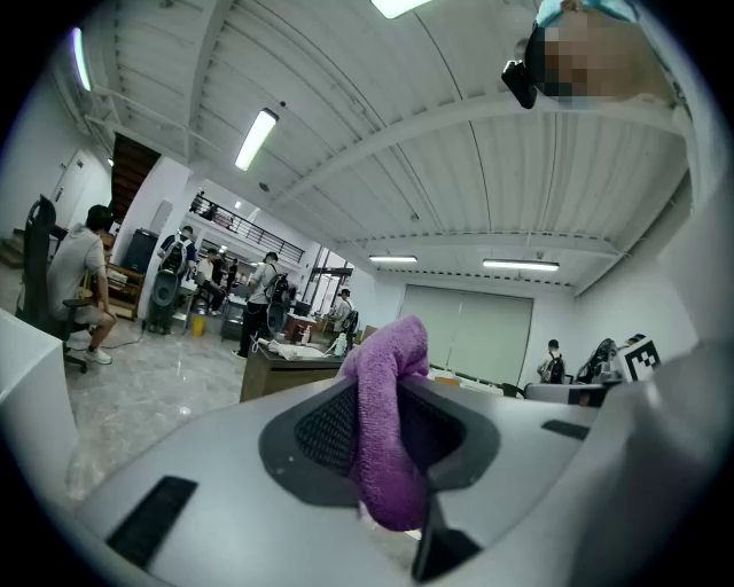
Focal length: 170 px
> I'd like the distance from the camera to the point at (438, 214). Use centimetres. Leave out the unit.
233.5
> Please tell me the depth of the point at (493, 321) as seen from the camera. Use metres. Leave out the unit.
3.654
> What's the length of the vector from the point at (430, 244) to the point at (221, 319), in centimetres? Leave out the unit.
410.4
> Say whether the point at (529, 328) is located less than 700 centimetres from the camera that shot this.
Yes.
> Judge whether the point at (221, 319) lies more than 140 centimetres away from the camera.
Yes.
